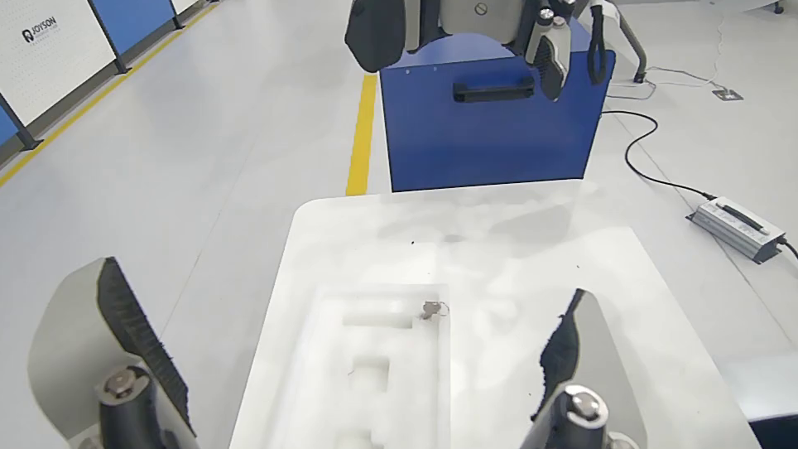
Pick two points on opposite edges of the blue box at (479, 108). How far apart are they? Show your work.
Real size ≈ 40.0 cm
Edge pixels: (385, 118), (604, 96)
Size in pixels = √((604 - 385)² + (118 - 96)²) = 220 px
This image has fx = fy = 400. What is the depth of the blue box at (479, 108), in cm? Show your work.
Depth = focal length · real size / size in pixels = 400 · 40.0 / 220 = 72.7 cm
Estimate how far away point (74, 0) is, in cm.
325.5
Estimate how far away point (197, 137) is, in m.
2.51
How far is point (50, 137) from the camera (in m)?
2.92
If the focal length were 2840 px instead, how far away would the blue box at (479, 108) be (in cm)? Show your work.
Depth = focal length · real size / size in pixels = 2840 · 40.0 / 220 = 516.4 cm
